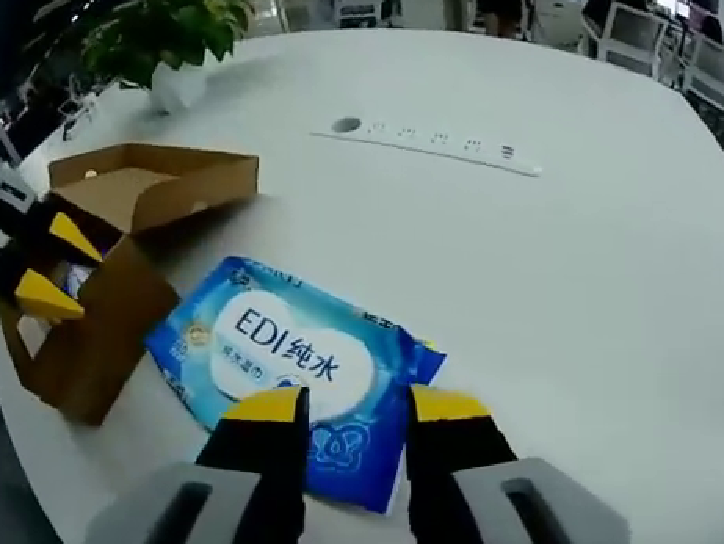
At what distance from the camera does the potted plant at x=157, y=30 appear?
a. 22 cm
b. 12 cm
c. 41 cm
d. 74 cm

c

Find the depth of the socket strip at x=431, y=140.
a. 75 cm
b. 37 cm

b

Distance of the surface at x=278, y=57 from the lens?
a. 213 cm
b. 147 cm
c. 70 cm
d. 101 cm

c

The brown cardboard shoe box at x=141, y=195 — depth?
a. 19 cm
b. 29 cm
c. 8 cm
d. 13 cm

a

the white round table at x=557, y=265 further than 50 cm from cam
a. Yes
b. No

b

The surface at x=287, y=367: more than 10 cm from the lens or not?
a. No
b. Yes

b

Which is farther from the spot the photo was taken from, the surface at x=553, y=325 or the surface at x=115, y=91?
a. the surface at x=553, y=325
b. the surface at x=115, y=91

b

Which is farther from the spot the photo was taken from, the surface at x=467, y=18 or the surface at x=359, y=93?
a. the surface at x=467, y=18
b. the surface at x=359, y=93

a

